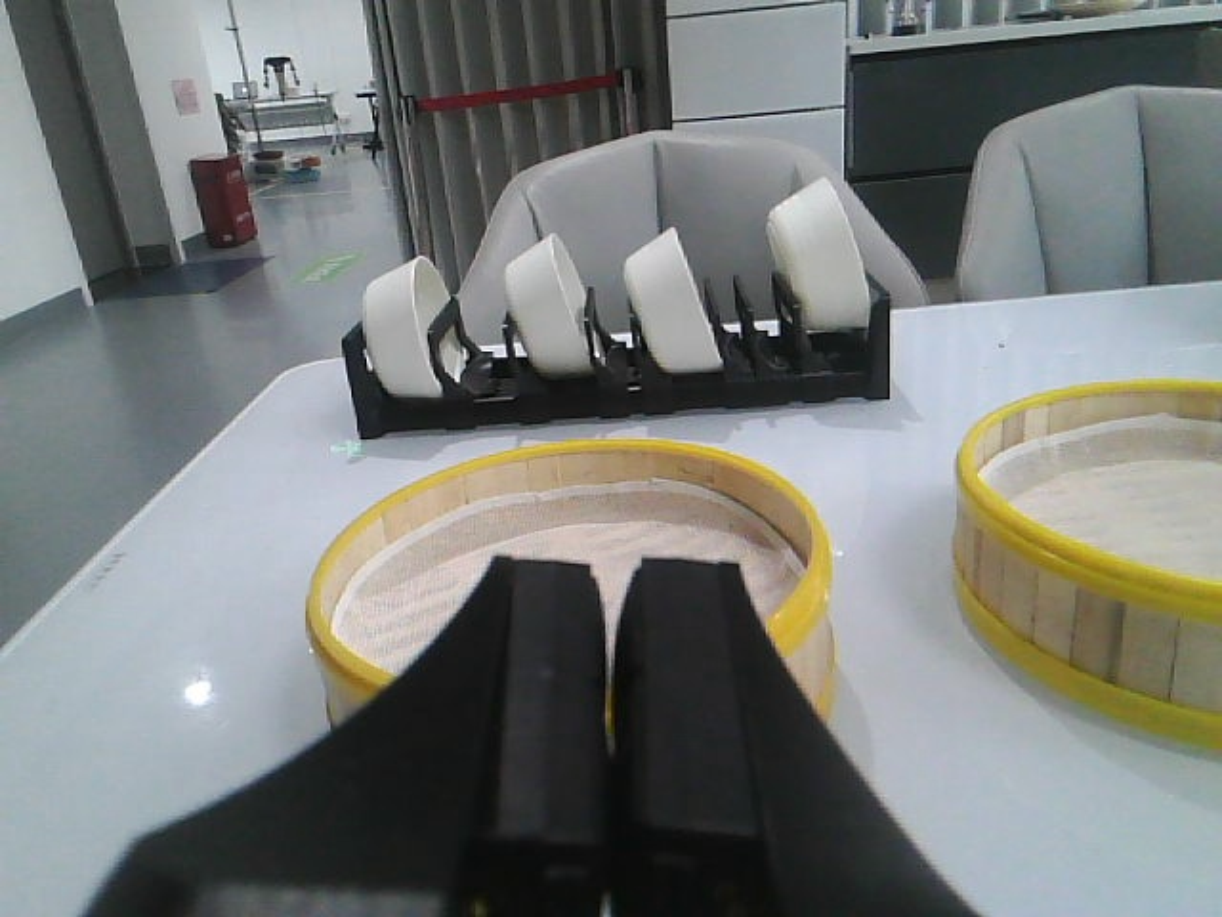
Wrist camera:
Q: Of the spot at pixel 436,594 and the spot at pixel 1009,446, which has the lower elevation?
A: The spot at pixel 436,594 is lower.
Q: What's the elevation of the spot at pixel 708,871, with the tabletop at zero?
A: Its height is 20.6 cm.
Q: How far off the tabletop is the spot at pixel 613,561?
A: Its height is 2.9 cm.
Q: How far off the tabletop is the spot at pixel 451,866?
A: It's 21.5 cm up.
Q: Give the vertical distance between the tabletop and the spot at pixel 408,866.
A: Its height is 21.6 cm.
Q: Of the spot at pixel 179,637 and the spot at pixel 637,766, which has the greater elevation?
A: The spot at pixel 637,766 is higher.
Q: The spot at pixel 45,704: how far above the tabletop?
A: It's 0.0 cm up.
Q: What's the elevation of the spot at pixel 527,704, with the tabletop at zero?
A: Its height is 20.9 cm.
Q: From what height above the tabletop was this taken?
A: It's 26.6 cm up.
